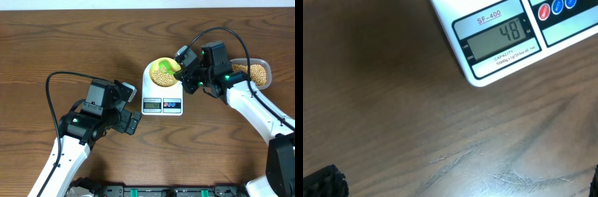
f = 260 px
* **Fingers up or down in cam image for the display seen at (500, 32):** Up.
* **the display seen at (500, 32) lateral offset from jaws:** 27 mm right.
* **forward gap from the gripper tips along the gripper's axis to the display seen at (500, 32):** 160 mm.
